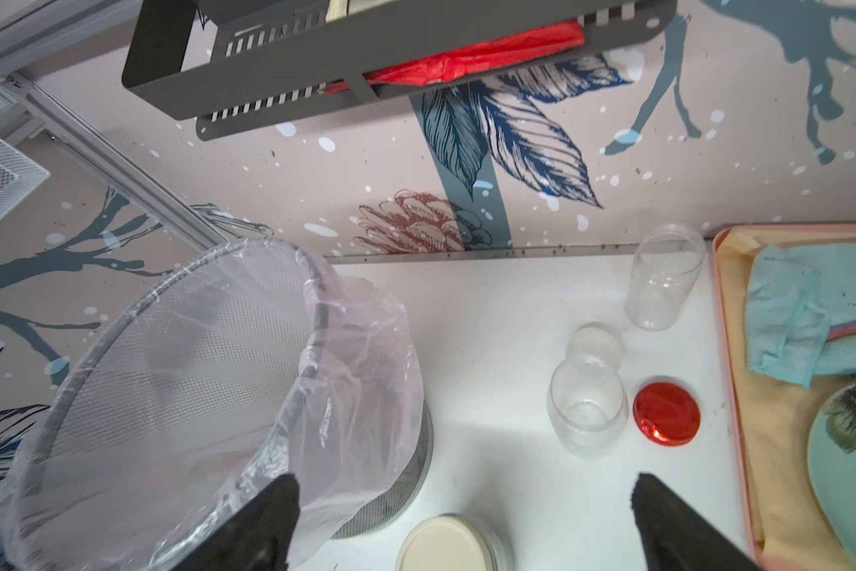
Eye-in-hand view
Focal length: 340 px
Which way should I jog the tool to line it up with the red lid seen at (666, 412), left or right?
Right, that's it.
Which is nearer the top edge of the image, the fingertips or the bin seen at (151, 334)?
The bin seen at (151, 334) is closer to the top edge than the fingertips.
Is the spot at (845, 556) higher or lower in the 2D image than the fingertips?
The spot at (845, 556) is lower in the 2D image.
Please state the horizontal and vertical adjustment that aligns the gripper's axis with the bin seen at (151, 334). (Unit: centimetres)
The alignment correction needed for the bin seen at (151, 334) in gripper coordinates is 28.9 centimetres left and 7.9 centimetres down.
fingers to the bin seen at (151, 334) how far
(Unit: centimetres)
35.9 centimetres in a straight line.
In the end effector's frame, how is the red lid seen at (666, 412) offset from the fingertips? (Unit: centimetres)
Go 22.0 centimetres right, 18.1 centimetres down and 21.8 centimetres forward.
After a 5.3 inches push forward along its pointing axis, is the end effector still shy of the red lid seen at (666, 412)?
Yes.
